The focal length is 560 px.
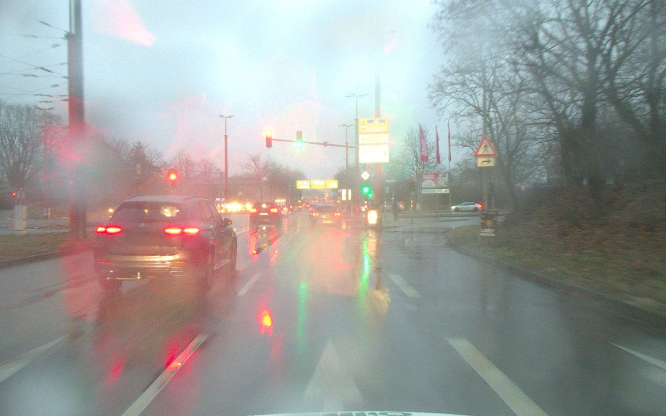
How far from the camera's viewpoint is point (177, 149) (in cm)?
865

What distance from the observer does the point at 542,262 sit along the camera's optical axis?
13455mm

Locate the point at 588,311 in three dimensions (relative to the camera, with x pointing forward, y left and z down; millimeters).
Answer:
(8433, -3759, 1529)

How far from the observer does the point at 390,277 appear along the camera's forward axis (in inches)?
1494

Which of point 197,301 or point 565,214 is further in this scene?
point 565,214

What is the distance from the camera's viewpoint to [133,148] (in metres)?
8.68

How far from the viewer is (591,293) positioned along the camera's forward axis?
9.69 metres

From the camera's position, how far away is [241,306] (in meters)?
8.50

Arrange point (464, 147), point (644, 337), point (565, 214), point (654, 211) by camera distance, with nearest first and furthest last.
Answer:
point (644, 337)
point (654, 211)
point (464, 147)
point (565, 214)

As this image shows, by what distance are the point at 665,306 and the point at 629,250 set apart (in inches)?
269

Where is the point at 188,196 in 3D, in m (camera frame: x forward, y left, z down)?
(8.73, 2.33, -0.12)

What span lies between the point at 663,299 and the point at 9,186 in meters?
66.3

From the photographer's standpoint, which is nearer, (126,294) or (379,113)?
(126,294)

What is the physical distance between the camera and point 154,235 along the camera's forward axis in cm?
858

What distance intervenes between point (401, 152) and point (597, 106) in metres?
20.1

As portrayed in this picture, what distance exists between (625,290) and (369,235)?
88.7 feet

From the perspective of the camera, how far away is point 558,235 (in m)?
18.5

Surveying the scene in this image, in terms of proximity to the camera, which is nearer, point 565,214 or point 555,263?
point 555,263

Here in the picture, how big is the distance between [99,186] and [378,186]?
3044 centimetres

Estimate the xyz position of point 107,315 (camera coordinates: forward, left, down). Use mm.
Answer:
(8416, 3471, 1589)

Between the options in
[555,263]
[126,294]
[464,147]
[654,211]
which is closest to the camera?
[126,294]

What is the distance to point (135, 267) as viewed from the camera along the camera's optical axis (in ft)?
28.0

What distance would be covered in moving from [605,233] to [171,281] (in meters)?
13.0
